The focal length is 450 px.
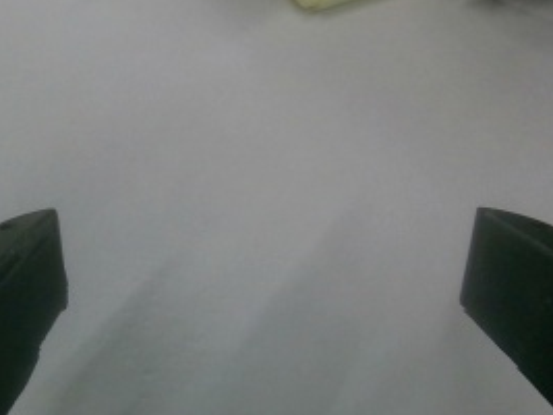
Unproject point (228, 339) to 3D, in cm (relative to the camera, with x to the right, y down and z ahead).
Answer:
(-1.3, 3.6, 12.4)

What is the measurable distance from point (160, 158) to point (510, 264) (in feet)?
0.355

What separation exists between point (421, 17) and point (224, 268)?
0.149 m

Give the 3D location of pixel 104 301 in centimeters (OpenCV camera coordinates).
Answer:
(-5.0, 2.7, 12.5)

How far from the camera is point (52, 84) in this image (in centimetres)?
16.4

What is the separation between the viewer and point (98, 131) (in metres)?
0.155

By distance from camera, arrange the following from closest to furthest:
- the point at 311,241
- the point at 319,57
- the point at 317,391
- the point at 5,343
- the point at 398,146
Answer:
the point at 5,343, the point at 317,391, the point at 311,241, the point at 398,146, the point at 319,57

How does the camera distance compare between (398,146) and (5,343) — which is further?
(398,146)

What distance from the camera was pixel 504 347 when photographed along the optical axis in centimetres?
9.0

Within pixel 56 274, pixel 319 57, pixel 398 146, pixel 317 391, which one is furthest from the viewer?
pixel 319 57

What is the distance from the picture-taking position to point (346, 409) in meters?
0.119

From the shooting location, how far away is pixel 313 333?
0.128 m

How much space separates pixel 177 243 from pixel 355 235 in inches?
2.20

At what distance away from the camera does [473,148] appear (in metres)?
0.170

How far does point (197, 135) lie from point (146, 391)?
0.086 metres

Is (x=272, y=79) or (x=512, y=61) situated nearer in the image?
(x=272, y=79)

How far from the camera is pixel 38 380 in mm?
111

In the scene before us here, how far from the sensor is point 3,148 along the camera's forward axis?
146 mm

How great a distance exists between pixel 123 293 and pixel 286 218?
0.182 feet

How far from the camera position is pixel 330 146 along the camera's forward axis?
163 mm

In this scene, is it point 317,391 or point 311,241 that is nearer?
point 317,391

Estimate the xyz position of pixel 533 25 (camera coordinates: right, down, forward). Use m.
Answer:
(0.112, -0.080, 0.212)

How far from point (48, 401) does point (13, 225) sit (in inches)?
2.22
